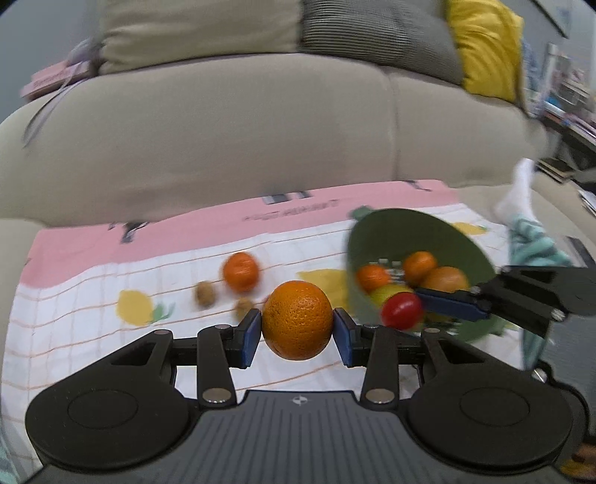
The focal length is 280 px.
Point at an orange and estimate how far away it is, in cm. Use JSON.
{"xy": [297, 320], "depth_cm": 12.9}
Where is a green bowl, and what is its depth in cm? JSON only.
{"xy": [447, 231], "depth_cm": 33.5}
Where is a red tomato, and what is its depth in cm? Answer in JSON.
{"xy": [401, 315], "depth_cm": 16.4}
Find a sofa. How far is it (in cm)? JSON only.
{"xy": [242, 149], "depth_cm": 46.8}
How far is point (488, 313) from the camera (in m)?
0.135
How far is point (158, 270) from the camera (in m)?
0.342
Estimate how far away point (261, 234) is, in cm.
41.2
